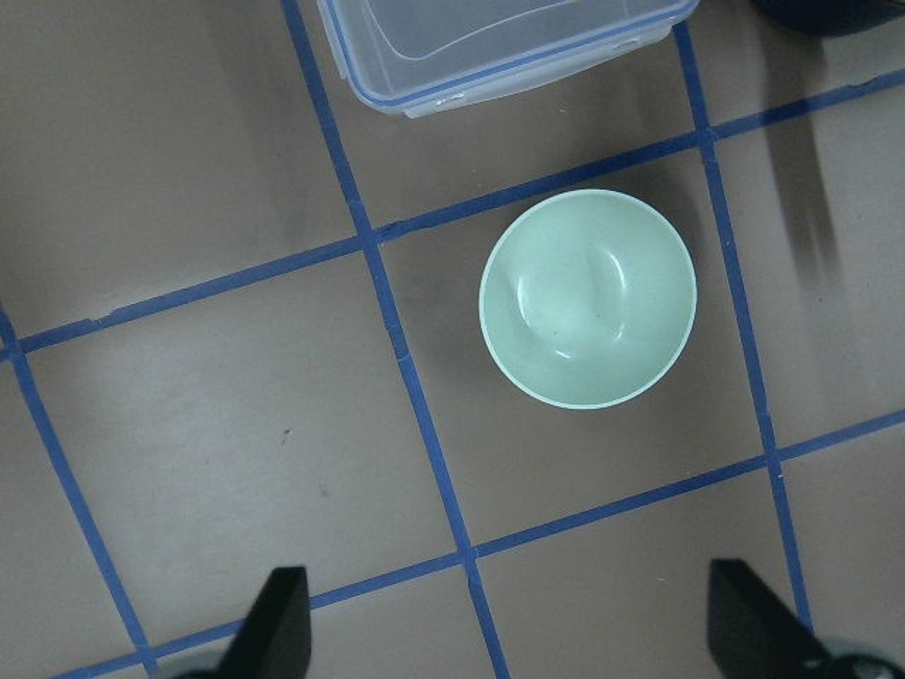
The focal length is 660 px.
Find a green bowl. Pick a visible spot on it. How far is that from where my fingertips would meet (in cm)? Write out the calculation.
Where the fingertips would meet: at (503, 576), depth ≈ 16.0 cm
Green bowl: at (588, 293), depth ≈ 44.9 cm
Forward = object depth - fingertip depth = 44.9 - 16.0 = 28.9 cm
Right of the fingertips ≈ 7.9 cm
Down from the fingertips ≈ -8.9 cm
Distance = sqrt(forward^2 + right^2 + down^2) = sqrt(28.9^2 + 7.9^2 + (-8.9)^2) = 31.3 cm
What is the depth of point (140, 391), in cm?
44.4
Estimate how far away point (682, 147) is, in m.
0.45
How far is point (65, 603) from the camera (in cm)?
46.7
